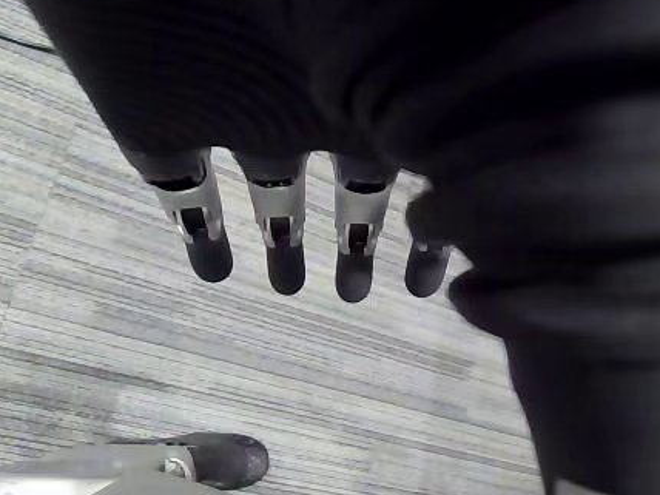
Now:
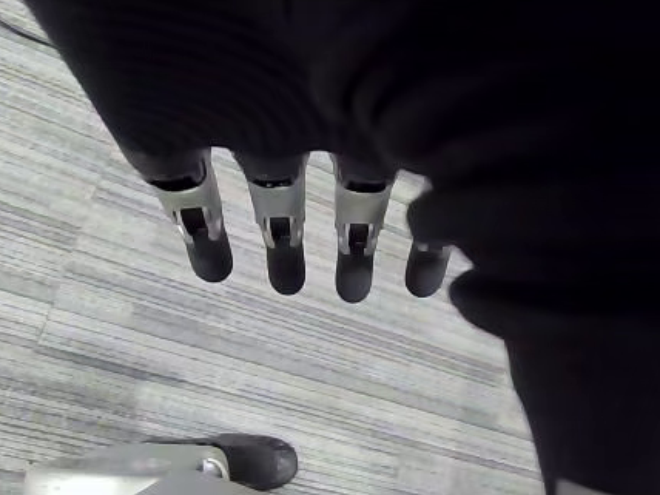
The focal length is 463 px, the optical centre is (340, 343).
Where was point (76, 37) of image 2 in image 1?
on the gripper
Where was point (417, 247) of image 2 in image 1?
on the gripper
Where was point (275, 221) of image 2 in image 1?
on the gripper
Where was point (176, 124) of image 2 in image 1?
on the gripper
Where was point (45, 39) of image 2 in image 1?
out of view
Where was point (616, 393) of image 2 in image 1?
on the gripper
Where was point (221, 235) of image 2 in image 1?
on the gripper
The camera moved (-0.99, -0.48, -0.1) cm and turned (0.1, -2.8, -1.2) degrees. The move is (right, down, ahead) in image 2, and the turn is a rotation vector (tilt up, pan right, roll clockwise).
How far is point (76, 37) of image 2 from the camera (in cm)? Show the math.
Match in image 1: it moves with the camera, so can't triangulate
Depth ≈ 7.8 cm
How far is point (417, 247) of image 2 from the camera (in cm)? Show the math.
Match in image 1: it moves with the camera, so can't triangulate
Depth ≈ 17.1 cm
